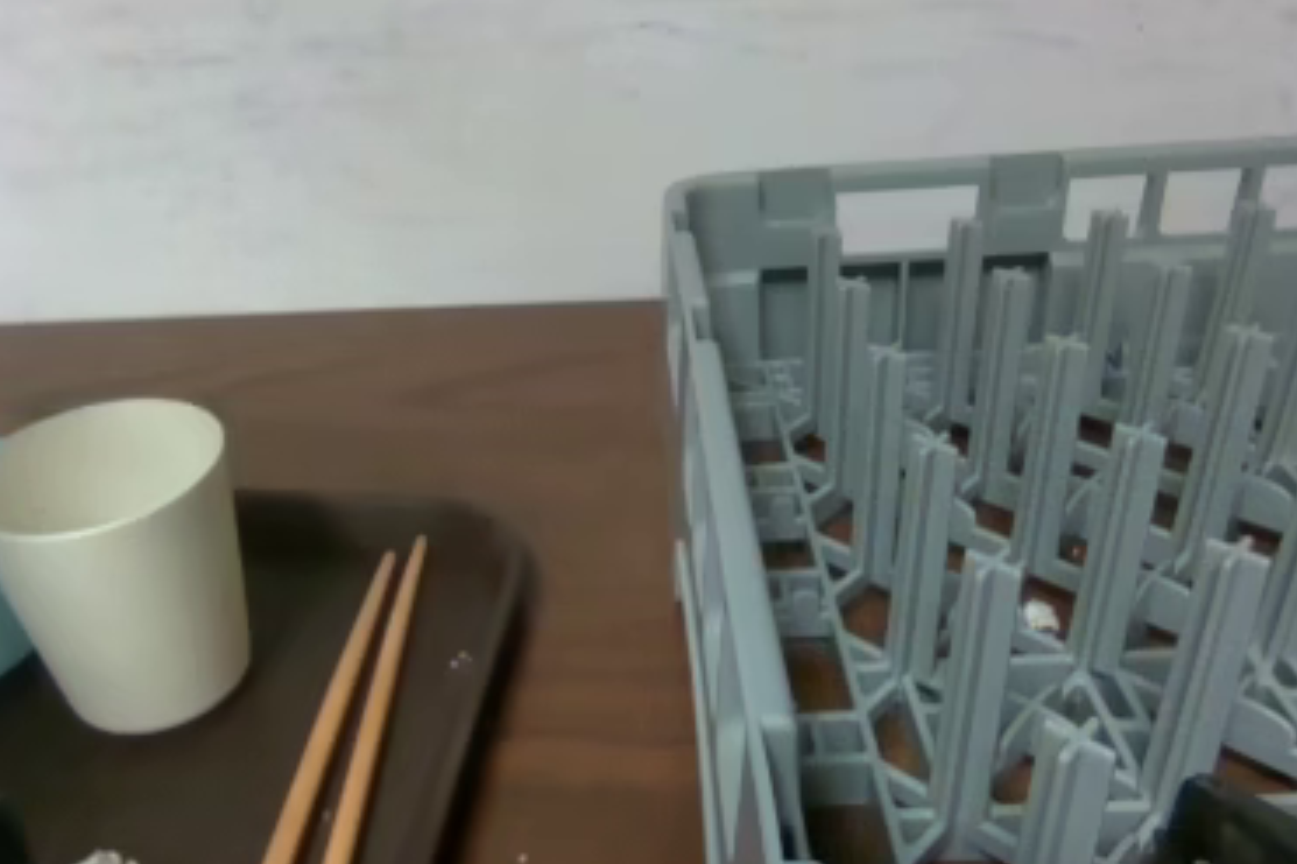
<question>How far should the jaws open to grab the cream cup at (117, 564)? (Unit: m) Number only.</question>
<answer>0.063</answer>
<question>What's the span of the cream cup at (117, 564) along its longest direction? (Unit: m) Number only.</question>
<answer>0.101</answer>
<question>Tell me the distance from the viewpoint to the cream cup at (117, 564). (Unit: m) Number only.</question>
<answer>0.304</answer>
